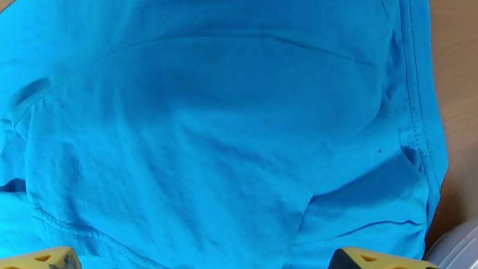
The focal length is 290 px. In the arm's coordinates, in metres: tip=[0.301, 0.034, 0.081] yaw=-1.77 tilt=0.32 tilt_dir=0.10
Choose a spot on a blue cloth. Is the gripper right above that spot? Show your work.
Blue cloth: at (202, 109)
Where the gripper would land: (228, 188)
Offset right in the image ≈ -0.014 m
Offset up in the image ≈ 0.043 m
Image right, in the arm's axes = (cos(yaw), sin(yaw)) = (cos(-1.77), sin(-1.77)) = (-0.198, -0.980)
Image up, in the arm's axes = (-sin(yaw), cos(yaw)) = (0.980, -0.198)
Move = offset right × image right + offset up × image up = -0.014 × (-0.198, -0.980) + 0.043 × (0.980, -0.198) = (0.045, 0.005) m
Target = tip + move = (0.301, 0.034) + (0.045, 0.005) = (0.346, 0.039) m
Length of the move = √(0.045² + 0.005²) = 0.045 m
Lined up (within 0.02 m)? 0.045 ≥ 0.02, so no
